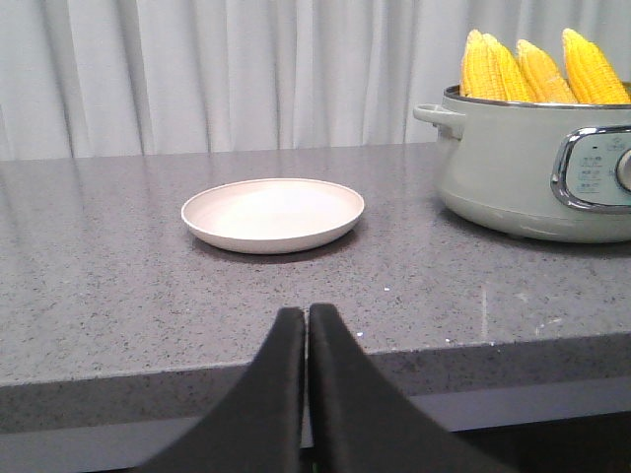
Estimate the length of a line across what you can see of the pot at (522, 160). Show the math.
Real span ≈ 12.5 cm
Endpoints: (515, 235), (529, 103)
Apparent span = √((529 - 515)² + (235 - 103)²) = 133 px
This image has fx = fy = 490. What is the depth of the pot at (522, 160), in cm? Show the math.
Distance from the camera = focal length · real span / apparent span = 490 · 12.5 / 133 = 46.1 cm
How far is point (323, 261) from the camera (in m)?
0.461
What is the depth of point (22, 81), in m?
0.854
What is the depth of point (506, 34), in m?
0.912
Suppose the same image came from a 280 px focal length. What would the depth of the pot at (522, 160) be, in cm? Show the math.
Distance from the camera = focal length · real span / apparent span = 280 · 12.5 / 133 = 26.3 cm
